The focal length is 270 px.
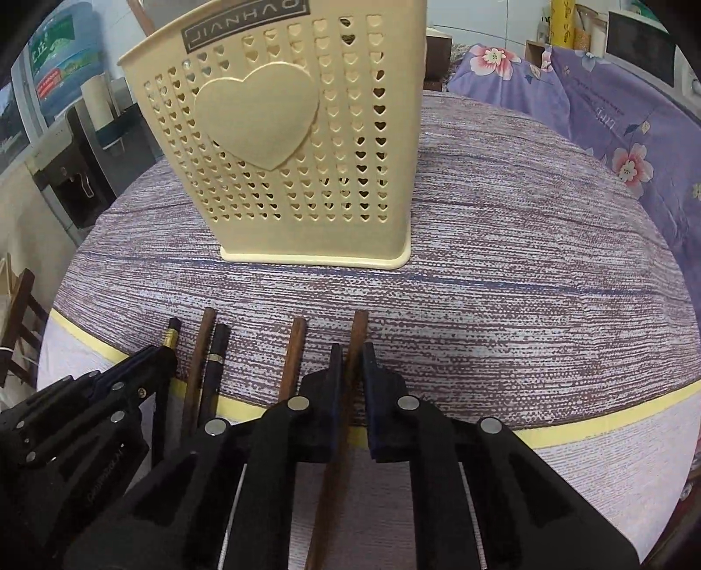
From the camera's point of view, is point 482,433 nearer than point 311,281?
Yes

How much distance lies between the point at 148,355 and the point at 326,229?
119mm

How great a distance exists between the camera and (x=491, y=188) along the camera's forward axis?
0.662 ft

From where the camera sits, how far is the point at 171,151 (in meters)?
0.104

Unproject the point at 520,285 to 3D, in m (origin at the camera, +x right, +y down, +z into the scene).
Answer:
(0.104, 0.001, 0.143)

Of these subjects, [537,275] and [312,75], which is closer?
[312,75]

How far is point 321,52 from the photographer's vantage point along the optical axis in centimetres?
6.6

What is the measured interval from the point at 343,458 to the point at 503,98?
0.723 meters

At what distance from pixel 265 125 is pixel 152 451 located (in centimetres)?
17.1

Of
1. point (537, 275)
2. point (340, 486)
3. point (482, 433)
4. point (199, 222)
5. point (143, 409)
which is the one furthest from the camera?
point (199, 222)

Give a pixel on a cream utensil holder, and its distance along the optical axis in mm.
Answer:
(285,132), 94 mm

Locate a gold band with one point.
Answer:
(171, 333)

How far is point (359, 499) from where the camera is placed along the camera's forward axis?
88 mm

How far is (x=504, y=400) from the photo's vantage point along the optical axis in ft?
0.347

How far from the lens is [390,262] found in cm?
15.7

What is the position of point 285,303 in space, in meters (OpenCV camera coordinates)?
(-0.037, 0.012, 0.151)

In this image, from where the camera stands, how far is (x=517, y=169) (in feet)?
0.716

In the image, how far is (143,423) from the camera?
108 mm

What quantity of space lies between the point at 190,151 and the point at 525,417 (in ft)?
0.688
